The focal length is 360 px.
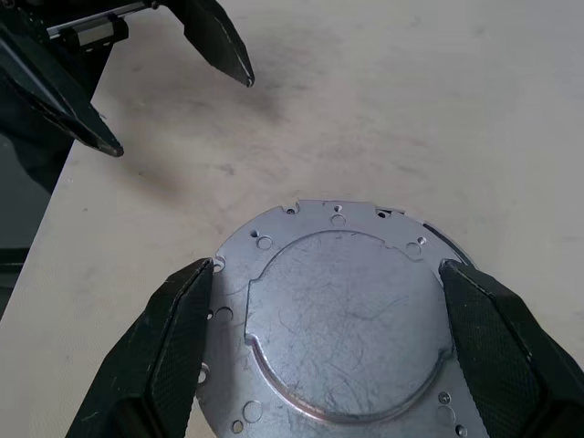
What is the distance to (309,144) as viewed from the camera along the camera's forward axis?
0.647ft

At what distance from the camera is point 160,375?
0.06 meters

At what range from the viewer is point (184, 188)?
0.18m

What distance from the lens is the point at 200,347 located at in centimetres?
8.9

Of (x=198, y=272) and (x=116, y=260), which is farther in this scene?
(x=116, y=260)

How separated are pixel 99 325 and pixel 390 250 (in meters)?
0.11

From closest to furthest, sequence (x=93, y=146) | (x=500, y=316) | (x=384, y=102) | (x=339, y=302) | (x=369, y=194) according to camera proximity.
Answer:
(x=500, y=316) → (x=339, y=302) → (x=93, y=146) → (x=369, y=194) → (x=384, y=102)

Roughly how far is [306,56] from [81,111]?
0.16 m

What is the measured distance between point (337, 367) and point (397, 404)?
16 millimetres

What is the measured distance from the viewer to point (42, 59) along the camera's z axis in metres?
0.14

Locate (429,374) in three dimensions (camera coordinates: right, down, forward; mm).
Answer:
(34, 37, 86)

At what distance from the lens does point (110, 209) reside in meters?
0.17

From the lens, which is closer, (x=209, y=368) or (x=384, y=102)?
(x=209, y=368)

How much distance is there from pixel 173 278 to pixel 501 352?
0.248 feet

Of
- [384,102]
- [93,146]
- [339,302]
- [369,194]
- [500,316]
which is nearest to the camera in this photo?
[500,316]

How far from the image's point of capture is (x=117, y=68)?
0.24 metres

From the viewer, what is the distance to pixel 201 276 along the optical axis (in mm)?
95

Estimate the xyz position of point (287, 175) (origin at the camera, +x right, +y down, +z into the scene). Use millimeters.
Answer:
(0, -22, 184)

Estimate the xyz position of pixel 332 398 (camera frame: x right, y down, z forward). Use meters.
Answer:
(0.010, 0.041, 0.083)

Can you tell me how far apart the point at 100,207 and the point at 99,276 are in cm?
3.8

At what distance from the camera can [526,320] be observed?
0.240 feet

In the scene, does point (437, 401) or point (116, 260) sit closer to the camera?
point (437, 401)
